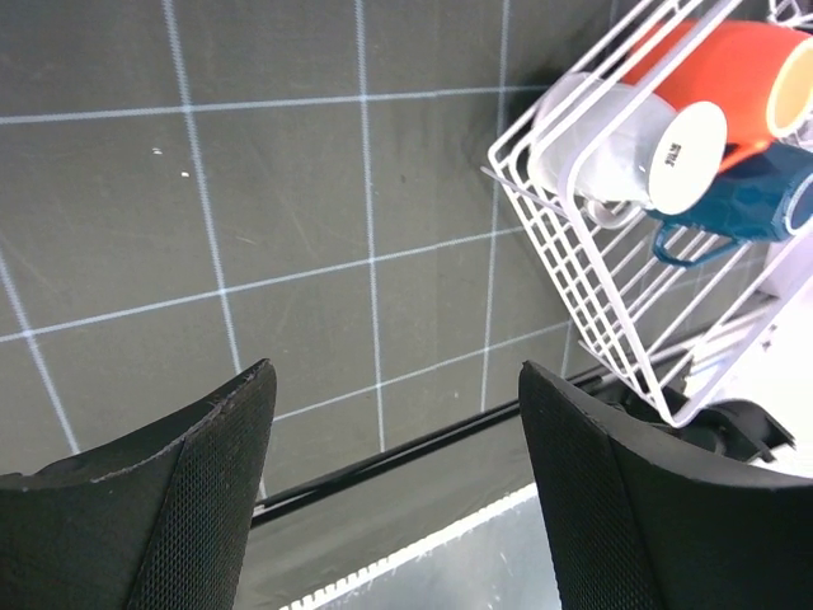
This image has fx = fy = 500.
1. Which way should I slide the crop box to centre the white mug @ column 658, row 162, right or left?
right
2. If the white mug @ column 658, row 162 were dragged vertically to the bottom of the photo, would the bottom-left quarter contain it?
no
